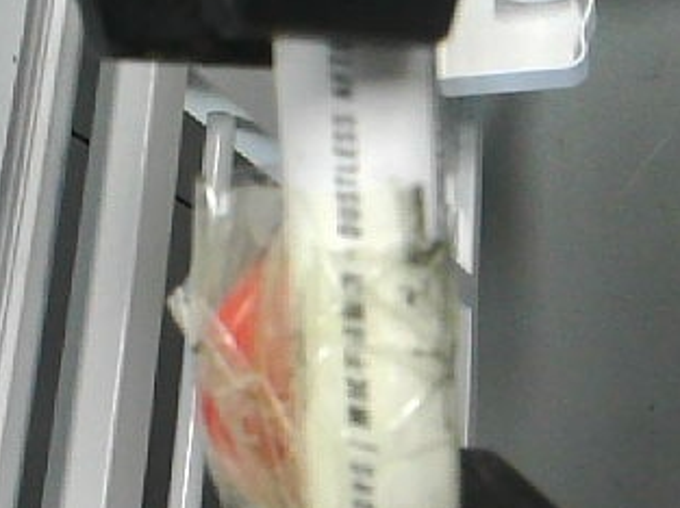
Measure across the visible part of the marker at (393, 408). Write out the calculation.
Physical size ≈ 1.4 cm
Edge pixels: (301, 413), (453, 405)
Size in pixels = √((453 - 301)² + (413 - 405)²) = 152 px
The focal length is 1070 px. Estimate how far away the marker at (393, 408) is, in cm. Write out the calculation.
Depth = focal length · physical size / size in pixels = 1070 · 1.4 / 152 = 9.9 cm
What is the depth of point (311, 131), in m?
0.103
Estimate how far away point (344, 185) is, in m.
0.102
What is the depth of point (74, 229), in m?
0.272
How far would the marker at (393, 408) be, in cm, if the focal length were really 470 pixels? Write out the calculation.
Depth = focal length · physical size / size in pixels = 470 · 1.4 / 152 = 4.3 cm
